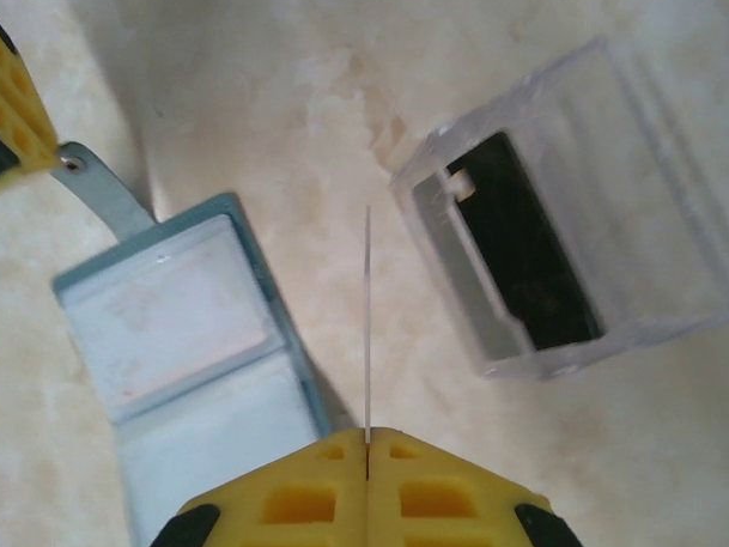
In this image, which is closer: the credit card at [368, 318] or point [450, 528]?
Point [450, 528].
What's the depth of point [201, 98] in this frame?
Approximately 23.5 cm.
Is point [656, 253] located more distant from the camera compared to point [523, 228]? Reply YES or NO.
YES.
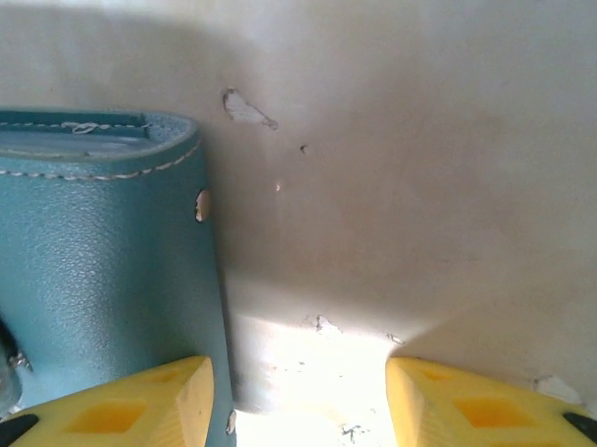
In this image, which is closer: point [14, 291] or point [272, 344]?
Point [14, 291].
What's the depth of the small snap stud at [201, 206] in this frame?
Approximately 7.7 cm.
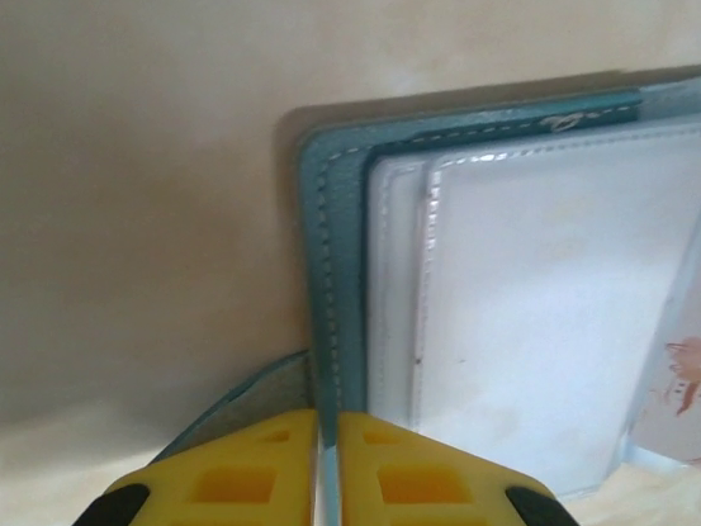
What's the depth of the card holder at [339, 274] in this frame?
Approximately 8.3 cm.
